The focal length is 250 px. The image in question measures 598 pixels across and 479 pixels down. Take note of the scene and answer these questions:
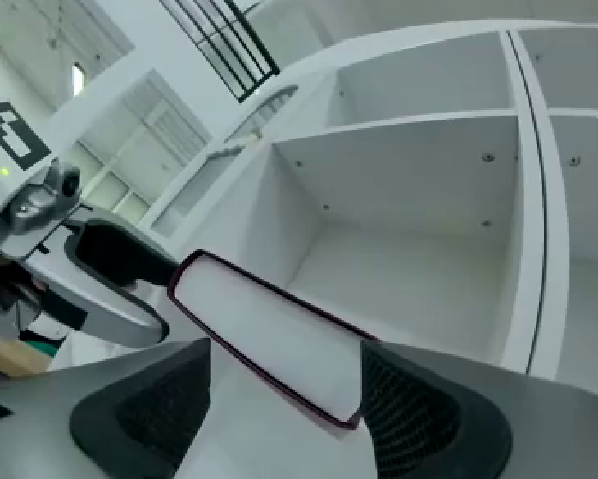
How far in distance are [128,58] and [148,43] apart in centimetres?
21.8

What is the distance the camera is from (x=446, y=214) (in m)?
0.365

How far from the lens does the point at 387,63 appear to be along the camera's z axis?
1.570ft

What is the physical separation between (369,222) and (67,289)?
0.483 meters

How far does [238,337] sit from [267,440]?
1.176ft

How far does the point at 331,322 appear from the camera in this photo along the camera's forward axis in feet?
0.427

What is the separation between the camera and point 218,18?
6.955ft

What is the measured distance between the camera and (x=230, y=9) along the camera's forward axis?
2.124m

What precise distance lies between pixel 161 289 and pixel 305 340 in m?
0.293

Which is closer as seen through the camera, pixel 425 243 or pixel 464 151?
pixel 464 151

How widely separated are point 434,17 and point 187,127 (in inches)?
144.06

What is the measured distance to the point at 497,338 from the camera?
0.283 metres

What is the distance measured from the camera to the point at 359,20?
2.932m

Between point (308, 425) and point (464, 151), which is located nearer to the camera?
point (464, 151)

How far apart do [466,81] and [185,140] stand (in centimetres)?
274.1

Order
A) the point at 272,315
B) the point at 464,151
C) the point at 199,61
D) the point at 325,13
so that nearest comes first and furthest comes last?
the point at 272,315
the point at 464,151
the point at 199,61
the point at 325,13

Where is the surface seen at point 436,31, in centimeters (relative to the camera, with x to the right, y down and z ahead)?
(85.2, -122.4, 110.5)

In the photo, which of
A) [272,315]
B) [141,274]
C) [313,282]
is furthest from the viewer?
[313,282]

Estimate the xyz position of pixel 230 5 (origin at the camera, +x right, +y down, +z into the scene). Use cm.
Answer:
(-75.5, -267.7, 208.6)

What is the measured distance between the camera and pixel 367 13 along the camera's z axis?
9.474 ft

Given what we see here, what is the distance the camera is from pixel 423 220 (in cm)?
40.7

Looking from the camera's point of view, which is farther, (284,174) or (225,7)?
(225,7)

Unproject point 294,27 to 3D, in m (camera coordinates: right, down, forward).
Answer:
(-0.030, -3.247, 3.046)
